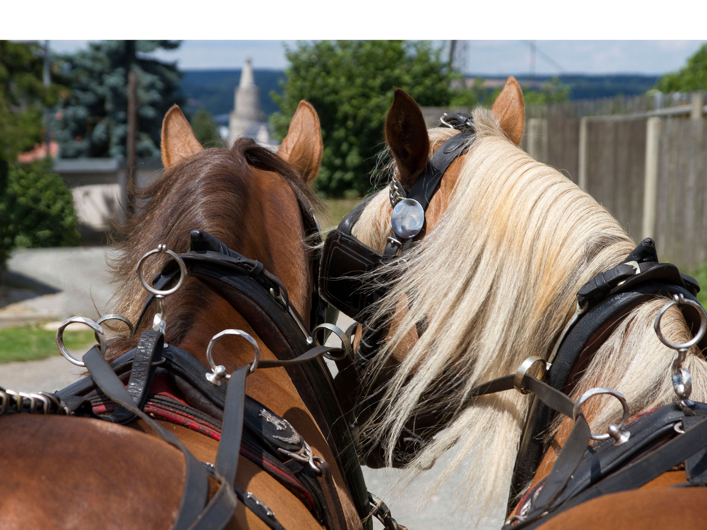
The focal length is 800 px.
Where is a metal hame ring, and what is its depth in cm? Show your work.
Pixel: (601, 392)
Edges: (580, 397), (627, 419)
Size in the image = sqrt((627 - 580)^2 + (419 - 397)^2) = 52 px
True size: about 8.9 cm
Depth = focal length * true size / size in the image = 800 * 8.9 / 52 = 136.9 cm
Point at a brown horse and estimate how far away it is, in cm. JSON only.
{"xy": [514, 319], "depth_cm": 150.3}
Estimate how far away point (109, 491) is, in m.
1.268
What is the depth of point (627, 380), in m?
1.420
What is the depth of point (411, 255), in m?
1.568
